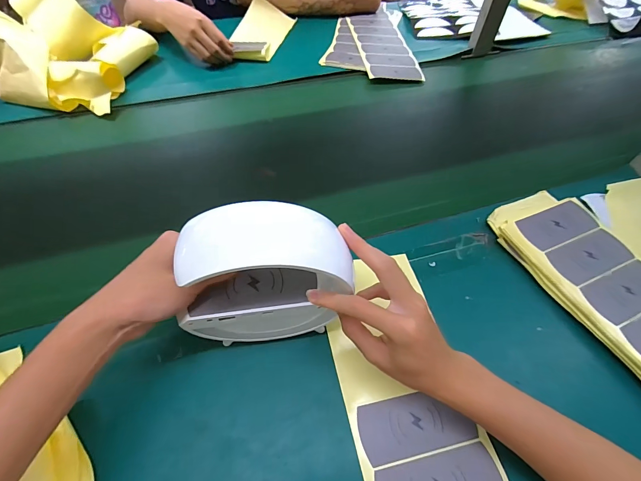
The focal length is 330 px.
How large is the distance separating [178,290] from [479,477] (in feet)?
0.960

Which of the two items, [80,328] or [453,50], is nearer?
[80,328]

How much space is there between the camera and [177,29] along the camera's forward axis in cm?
64.0

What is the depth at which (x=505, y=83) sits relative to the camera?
0.687 meters

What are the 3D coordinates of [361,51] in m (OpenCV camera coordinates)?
(0.090, -0.418, 0.730)

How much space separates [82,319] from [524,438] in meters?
0.339

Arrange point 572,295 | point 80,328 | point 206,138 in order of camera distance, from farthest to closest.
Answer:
1. point 206,138
2. point 572,295
3. point 80,328

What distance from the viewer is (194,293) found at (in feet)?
0.839

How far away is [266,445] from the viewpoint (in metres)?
0.289

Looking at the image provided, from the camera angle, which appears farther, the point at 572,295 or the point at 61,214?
the point at 61,214

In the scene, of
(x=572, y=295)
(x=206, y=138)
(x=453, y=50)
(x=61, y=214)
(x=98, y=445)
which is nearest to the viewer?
(x=98, y=445)

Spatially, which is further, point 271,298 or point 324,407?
point 324,407

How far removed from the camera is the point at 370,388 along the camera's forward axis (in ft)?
1.028

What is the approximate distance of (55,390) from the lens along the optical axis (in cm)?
20.2

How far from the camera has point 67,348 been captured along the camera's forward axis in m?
0.208

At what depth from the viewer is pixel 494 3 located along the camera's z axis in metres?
0.664

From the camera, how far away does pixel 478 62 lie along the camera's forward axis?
0.740 meters

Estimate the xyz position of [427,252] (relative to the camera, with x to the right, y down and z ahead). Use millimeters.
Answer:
(134, 16, 412)

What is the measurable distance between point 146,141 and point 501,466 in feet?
2.104

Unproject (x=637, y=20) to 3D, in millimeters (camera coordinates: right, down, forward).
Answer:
(809, -560, 837)

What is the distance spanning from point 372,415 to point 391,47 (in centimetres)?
75.5

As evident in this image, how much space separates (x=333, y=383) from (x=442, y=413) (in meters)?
0.105

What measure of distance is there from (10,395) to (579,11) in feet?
4.291
